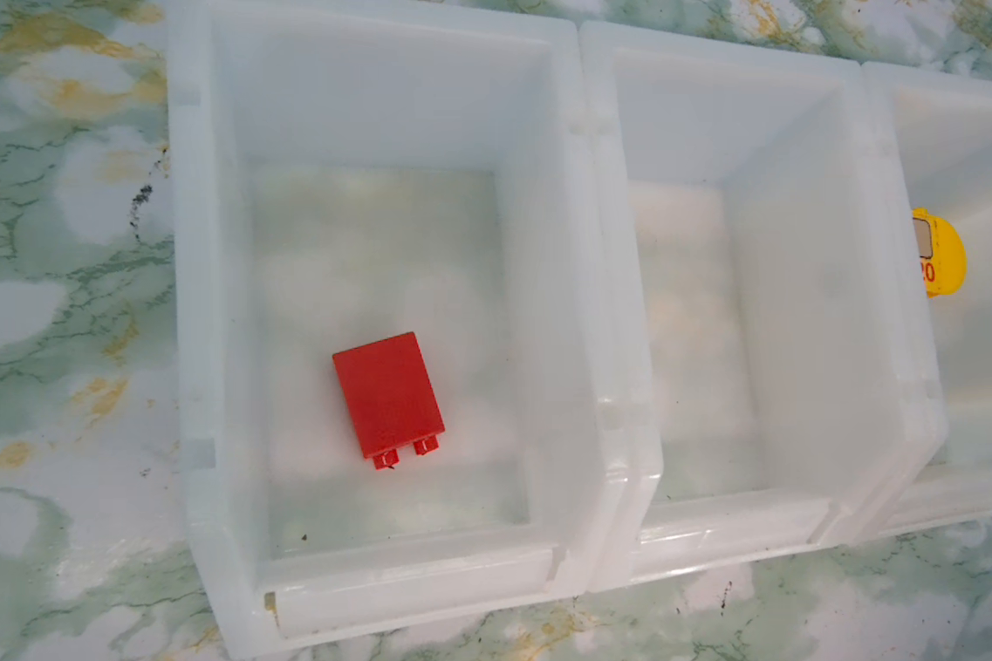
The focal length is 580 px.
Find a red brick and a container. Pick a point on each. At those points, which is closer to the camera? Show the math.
Red brick: pixel (389, 397), depth ≈ 21.8 cm
Container: pixel (197, 334), depth ≈ 14.7 cm
Depths: 14.7 < 21.8
Answer: container
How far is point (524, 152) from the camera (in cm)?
21.7
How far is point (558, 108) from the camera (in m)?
0.186
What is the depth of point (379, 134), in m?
0.221
